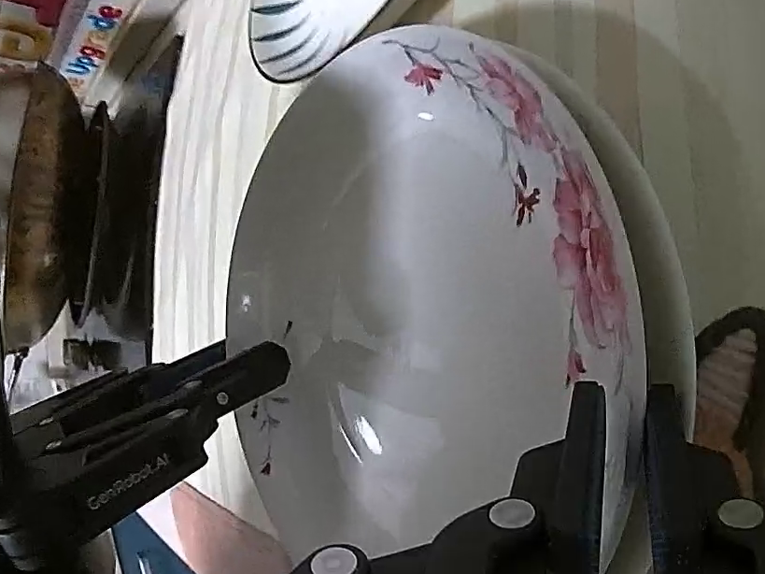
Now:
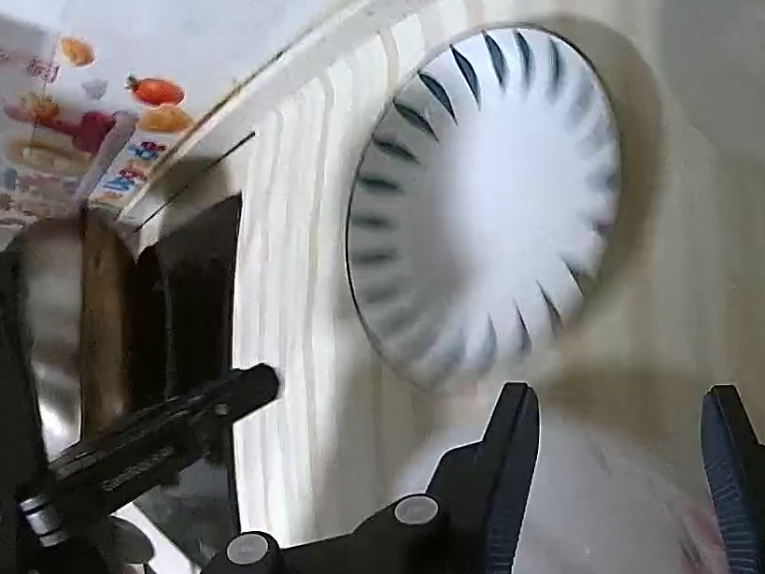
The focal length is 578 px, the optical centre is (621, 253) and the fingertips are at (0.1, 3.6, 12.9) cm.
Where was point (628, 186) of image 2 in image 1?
out of view
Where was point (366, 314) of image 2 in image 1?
[265, 64]
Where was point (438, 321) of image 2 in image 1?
[324, 42]
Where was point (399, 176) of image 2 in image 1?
out of view
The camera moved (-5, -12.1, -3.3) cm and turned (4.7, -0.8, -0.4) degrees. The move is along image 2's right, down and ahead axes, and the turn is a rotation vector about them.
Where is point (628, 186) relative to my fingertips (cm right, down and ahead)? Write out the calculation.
Match in image 1: out of view, so can't triangulate
Depth ≈ 26.0 cm
Right of the camera = (x - centre x) * depth / focal length = (628 - 621) * 26.0 / 578 = 0.3 cm
Down from the camera = (y - centre y) * depth / focal length = (186 - 253) * 26.0 / 578 = -3.0 cm
Offset = (right, down, depth) - fingertips = (0.3, -3.0, 26.0) - (0.1, 3.6, 12.9) = (0.2, -6.6, 13.1) cm
If I closed now, would that point be between the fingertips? no
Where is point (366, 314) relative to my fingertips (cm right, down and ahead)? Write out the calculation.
Match in image 1: (265, 64)
Lens distortion: too large to triangulate
Depth ≈ 33.2 cm
Right of the camera ≈ -15.8 cm
Down from the camera ≈ 3.8 cm
Offset = (right, down, depth) - fingertips = (-15.8, 3.8, 33.2) - (0.1, 3.6, 12.9) = (-15.9, 0.2, 20.3) cm
If I closed now, would that point be between the fingertips? no
